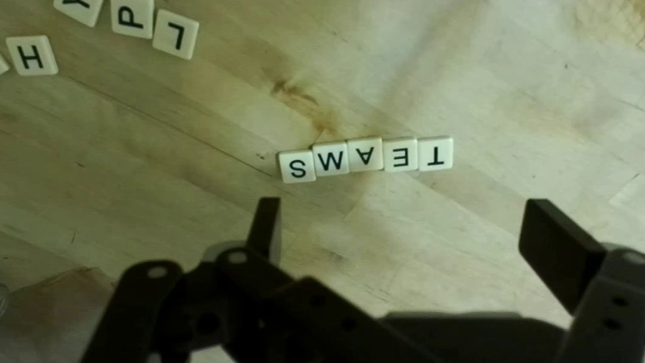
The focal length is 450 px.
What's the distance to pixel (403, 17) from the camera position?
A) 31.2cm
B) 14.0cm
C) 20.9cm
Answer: C
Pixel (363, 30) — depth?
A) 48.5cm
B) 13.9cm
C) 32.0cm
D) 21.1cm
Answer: D
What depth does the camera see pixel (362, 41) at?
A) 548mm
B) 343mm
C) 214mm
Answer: C
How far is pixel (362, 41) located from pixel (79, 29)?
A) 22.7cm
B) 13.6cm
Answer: B
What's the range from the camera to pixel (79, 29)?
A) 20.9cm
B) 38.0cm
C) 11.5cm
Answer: A
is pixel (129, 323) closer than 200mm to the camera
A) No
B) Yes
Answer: B
